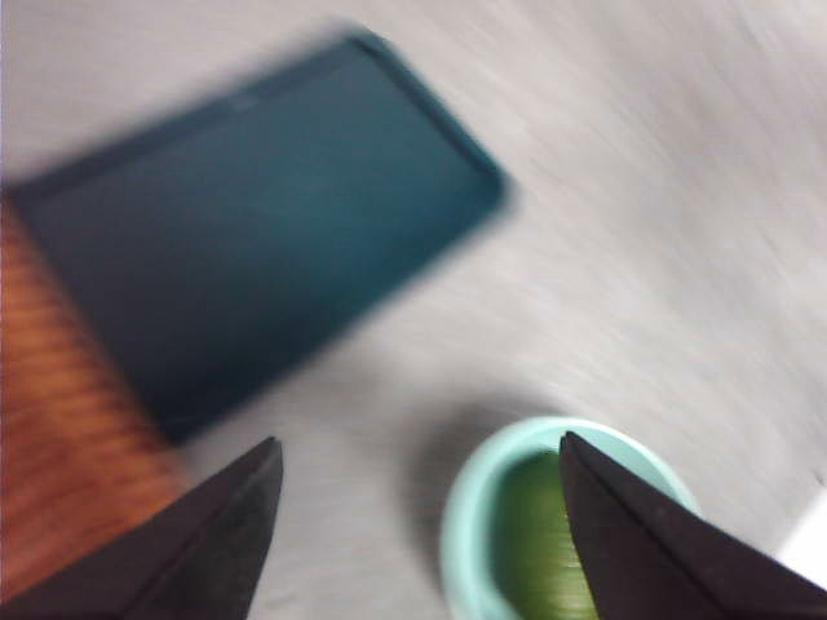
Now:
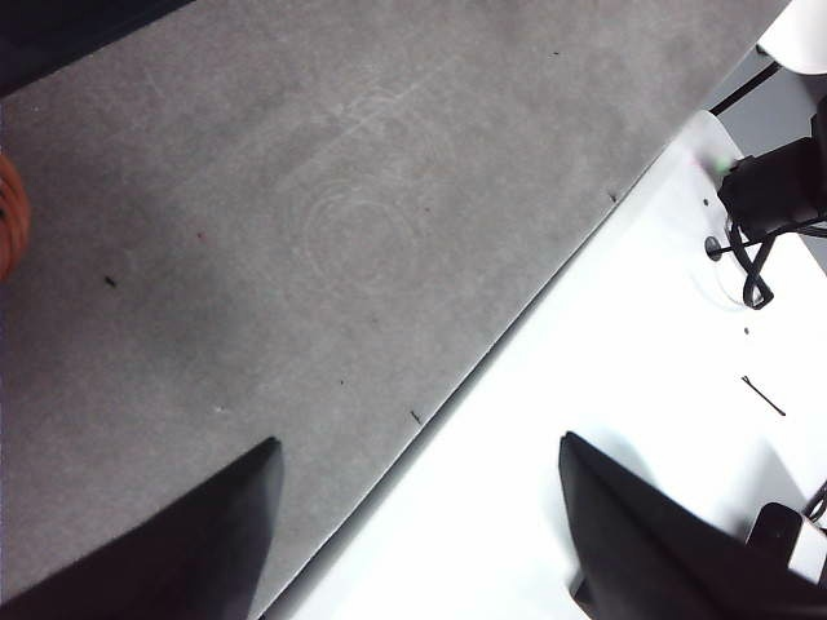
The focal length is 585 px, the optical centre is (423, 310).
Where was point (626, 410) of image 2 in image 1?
out of view
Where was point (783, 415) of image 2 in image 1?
out of view
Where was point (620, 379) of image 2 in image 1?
out of view
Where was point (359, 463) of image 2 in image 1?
out of view
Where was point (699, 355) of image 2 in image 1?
out of view
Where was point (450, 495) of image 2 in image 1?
out of view
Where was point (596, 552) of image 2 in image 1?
on the gripper
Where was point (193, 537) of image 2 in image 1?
on the gripper
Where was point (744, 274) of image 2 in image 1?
out of view
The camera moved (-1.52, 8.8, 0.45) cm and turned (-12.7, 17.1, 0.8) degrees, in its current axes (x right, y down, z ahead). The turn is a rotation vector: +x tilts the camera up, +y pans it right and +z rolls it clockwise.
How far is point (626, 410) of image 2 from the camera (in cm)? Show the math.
Match in image 1: out of view, so can't triangulate
Depth ≈ 38.6 cm
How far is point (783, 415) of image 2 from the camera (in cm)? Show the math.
Match in image 1: out of view, so can't triangulate
Depth ≈ 46.7 cm
